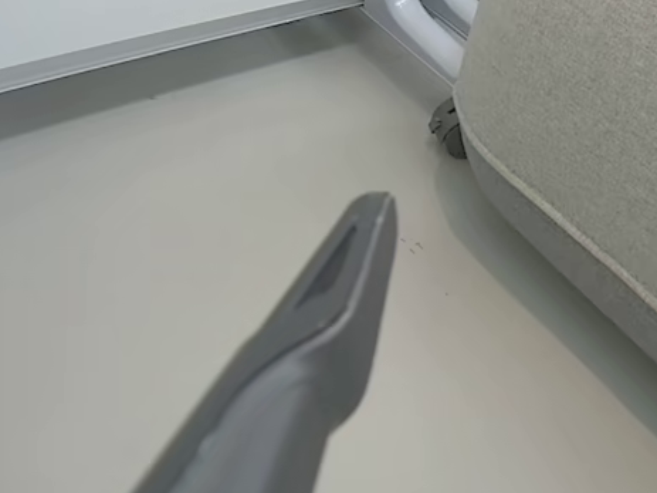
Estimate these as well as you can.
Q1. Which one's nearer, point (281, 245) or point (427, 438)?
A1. Point (427, 438) is closer.

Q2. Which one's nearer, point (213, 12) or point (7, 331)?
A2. Point (7, 331) is closer.

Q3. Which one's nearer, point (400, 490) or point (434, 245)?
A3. Point (400, 490) is closer.

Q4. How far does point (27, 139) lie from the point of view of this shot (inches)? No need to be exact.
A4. Approximately 25 inches.

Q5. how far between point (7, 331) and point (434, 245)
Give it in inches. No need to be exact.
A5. Straight line: 12 inches.

